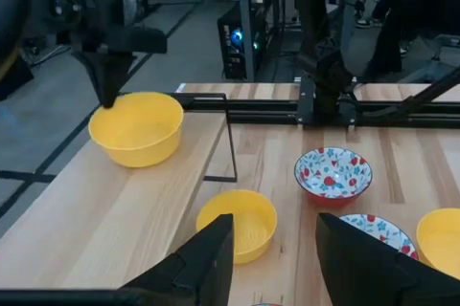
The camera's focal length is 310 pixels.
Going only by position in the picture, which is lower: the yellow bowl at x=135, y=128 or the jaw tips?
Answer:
the jaw tips
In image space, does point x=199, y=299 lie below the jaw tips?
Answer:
yes
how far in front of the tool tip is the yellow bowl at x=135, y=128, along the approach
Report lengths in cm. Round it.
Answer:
roughly 33 cm
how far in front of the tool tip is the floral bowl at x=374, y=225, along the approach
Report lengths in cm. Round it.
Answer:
roughly 28 cm
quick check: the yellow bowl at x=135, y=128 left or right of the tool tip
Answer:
left
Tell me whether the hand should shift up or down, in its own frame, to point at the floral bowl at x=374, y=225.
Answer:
down
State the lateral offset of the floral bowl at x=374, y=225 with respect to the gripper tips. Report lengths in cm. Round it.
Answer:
16 cm to the right
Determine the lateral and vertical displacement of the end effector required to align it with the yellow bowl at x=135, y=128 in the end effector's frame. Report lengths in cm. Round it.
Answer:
17 cm to the left and 3 cm down
